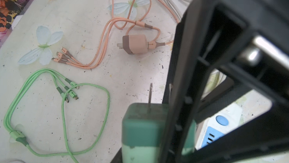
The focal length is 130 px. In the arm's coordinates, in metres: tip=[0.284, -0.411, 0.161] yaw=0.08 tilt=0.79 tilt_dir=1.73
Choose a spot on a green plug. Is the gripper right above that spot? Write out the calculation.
Green plug: pixel (143, 135)
Spot straight below the gripper: (158, 154)
Offset right in the picture ≈ -0.005 m
Offset up in the picture ≈ 0.013 m
Picture right, in the arm's axes = (cos(yaw), sin(yaw)) = (cos(0.08), sin(0.08)) = (0.997, 0.080)
Picture up, in the arm's axes = (-sin(yaw), cos(yaw)) = (-0.080, 0.997)
Move = offset right * picture right + offset up * picture up = -0.005 * (0.997, 0.080) + 0.013 * (-0.080, 0.997) = (-0.006, 0.013) m
Target = tip + move = (0.284, -0.411) + (-0.006, 0.013) = (0.278, -0.398) m
Length of the move = sqrt((-0.006)^2 + 0.013^2) = 0.014 m
Lined up (within 0.02 m)? 0.014 < 0.02, so yes
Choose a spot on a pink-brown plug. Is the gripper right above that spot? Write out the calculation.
Pink-brown plug: pixel (136, 45)
Spot straight below the gripper: (158, 154)
Offset right in the picture ≈ -0.052 m
Offset up in the picture ≈ 0.160 m
Picture right, in the arm's axes = (cos(yaw), sin(yaw)) = (cos(0.08), sin(0.08)) = (0.997, 0.080)
Picture up, in the arm's axes = (-sin(yaw), cos(yaw)) = (-0.080, 0.997)
Move = offset right * picture right + offset up * picture up = -0.052 * (0.997, 0.080) + 0.160 * (-0.080, 0.997) = (-0.065, 0.155) m
Target = tip + move = (0.284, -0.411) + (-0.065, 0.155) = (0.219, -0.256) m
Length of the move = sqrt((-0.065)^2 + 0.155^2) = 0.168 m
Lined up (within 0.02 m)? 0.168 >= 0.02, so no
